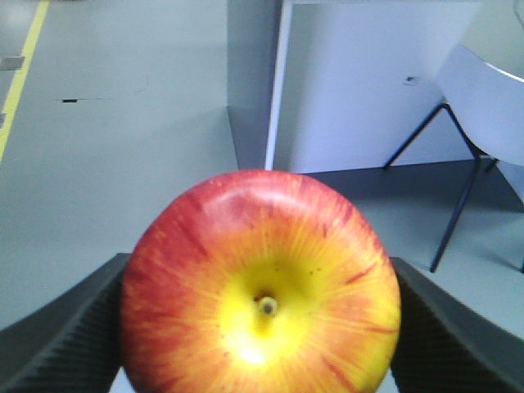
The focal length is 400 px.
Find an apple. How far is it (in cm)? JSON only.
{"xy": [260, 286], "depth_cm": 10.3}
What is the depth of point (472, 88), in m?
1.131
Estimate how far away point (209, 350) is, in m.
0.092
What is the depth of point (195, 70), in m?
2.116
